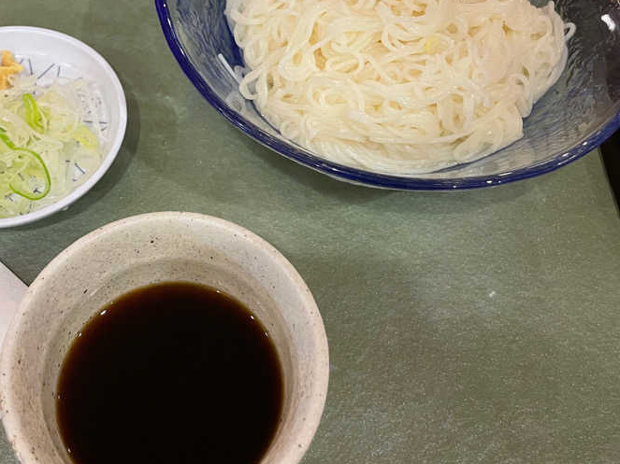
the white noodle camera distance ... 342mm
